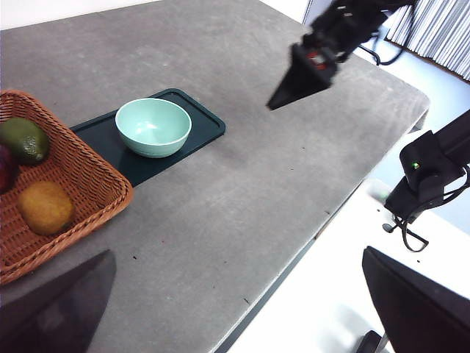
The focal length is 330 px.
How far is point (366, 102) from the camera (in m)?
0.855
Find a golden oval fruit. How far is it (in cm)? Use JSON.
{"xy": [46, 208], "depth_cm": 40.8}
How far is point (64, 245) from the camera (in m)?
0.380
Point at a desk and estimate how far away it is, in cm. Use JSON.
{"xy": [242, 199], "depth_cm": 55.2}
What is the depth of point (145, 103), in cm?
58.6
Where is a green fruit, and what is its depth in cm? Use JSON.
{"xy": [23, 140], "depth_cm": 46.4}
